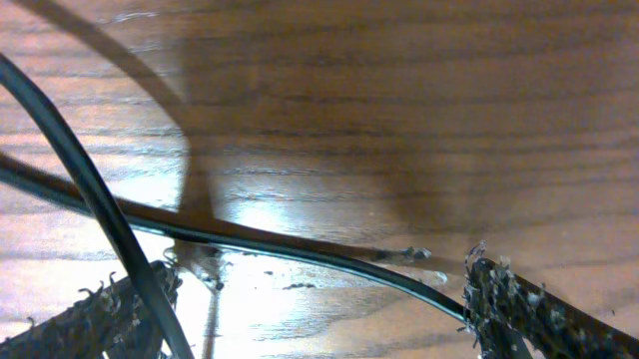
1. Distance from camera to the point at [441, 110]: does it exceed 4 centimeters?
Yes
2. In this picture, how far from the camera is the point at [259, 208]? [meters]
The camera is 0.097 meters from the point at [259, 208].
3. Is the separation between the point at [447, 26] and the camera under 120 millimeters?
Yes
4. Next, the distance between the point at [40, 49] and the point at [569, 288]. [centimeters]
Best guess: 17.4 centimeters.
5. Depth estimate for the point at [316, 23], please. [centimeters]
I'd estimate 7.9 centimeters.
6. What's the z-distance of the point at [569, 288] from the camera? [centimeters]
Somewhere near 11.1 centimeters.
